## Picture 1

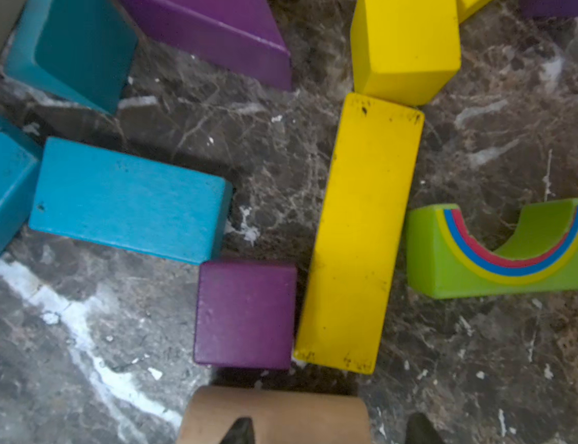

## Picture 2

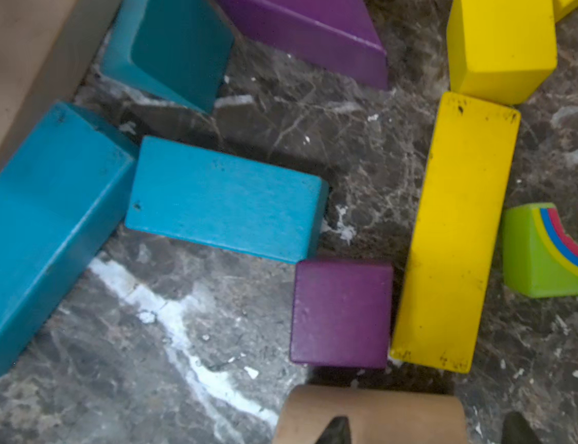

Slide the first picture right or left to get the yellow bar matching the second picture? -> right
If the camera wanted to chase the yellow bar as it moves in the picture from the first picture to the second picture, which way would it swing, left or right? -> right
